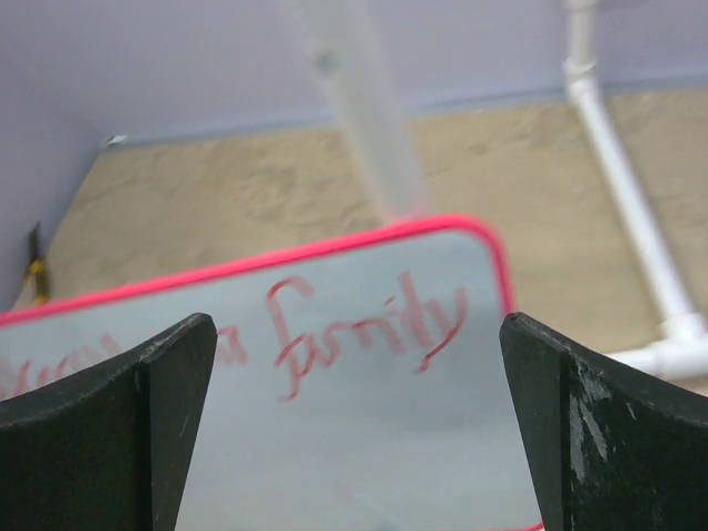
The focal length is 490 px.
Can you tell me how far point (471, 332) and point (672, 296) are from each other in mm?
279

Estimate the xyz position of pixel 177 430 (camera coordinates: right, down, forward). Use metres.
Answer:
(-0.043, 0.041, 0.119)

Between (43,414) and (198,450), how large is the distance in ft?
1.012

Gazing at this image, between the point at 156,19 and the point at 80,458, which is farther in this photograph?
the point at 156,19

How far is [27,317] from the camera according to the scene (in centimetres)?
28.5

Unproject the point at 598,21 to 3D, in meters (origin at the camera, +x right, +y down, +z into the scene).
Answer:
(0.284, -0.283, 0.553)

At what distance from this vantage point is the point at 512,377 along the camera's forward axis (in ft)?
0.463

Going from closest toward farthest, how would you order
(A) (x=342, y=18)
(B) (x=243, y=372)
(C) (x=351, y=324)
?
(A) (x=342, y=18) → (C) (x=351, y=324) → (B) (x=243, y=372)

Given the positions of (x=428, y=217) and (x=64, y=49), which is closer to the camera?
(x=428, y=217)

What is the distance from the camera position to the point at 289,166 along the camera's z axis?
71.7 centimetres

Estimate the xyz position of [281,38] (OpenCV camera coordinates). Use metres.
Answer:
(-0.100, -0.312, 0.669)

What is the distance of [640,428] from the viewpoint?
75 mm

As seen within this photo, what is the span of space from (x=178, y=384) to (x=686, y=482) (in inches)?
4.12

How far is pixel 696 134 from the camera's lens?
527 millimetres

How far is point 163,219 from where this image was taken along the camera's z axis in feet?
2.467

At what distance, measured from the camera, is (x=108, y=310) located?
0.274 m

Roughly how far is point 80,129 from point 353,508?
85.5 centimetres

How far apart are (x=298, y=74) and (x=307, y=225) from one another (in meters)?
0.239

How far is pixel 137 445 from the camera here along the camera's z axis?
99 mm

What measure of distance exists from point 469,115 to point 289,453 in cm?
50.1

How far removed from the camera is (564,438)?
0.340ft

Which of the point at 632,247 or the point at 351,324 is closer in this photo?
the point at 351,324

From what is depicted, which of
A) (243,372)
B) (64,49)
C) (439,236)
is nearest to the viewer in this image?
(439,236)
